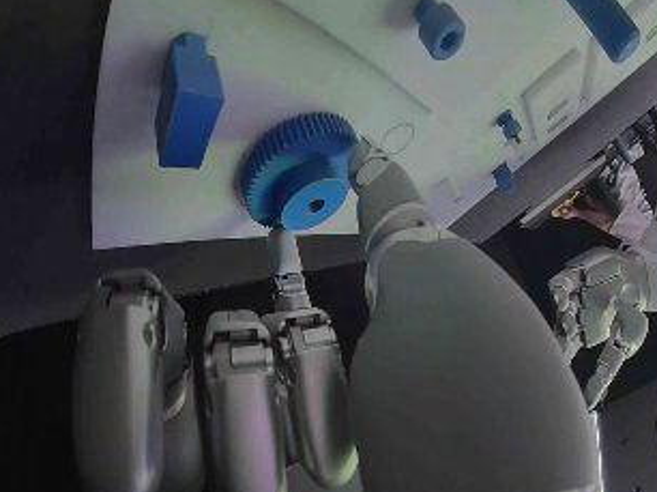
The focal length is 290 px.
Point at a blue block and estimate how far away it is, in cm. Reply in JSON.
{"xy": [187, 95], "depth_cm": 5.3}
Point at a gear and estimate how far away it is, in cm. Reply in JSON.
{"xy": [301, 168], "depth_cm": 11.6}
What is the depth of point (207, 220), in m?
0.14
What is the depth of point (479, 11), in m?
0.09
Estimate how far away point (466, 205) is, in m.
0.35
